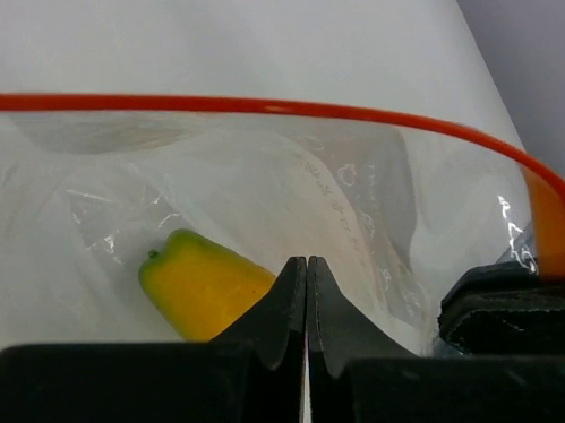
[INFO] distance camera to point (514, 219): 50.9 cm
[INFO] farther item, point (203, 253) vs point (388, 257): point (388, 257)
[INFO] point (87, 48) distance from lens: 29.4 cm
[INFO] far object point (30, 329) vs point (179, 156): point (179, 156)
